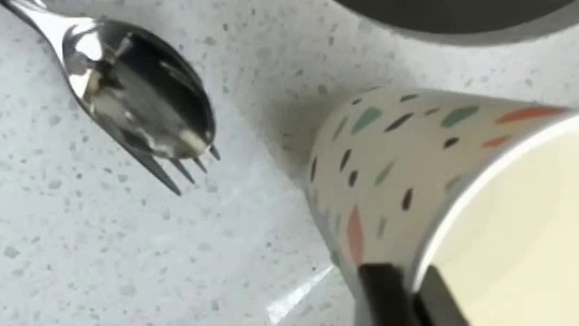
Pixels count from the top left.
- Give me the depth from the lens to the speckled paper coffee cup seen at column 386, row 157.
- approx. 19 cm
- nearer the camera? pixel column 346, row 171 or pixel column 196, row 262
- pixel column 346, row 171
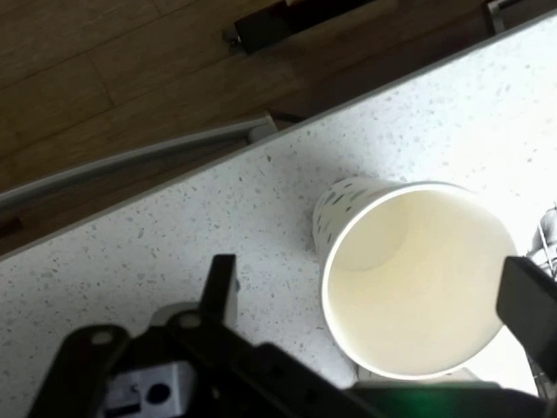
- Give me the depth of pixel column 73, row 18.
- approx. 115 cm
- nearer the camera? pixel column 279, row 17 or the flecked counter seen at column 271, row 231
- the flecked counter seen at column 271, row 231
